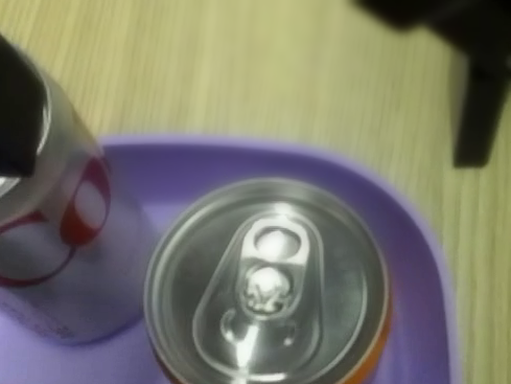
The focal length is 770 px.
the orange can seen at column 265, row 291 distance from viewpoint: 18.3 cm
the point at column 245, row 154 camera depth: 27.3 cm
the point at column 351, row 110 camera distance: 31.1 cm
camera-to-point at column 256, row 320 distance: 18.1 cm
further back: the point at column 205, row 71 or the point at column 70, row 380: the point at column 205, row 71
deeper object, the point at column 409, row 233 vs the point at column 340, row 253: the point at column 409, row 233
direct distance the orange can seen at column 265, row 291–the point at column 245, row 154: 9.7 cm
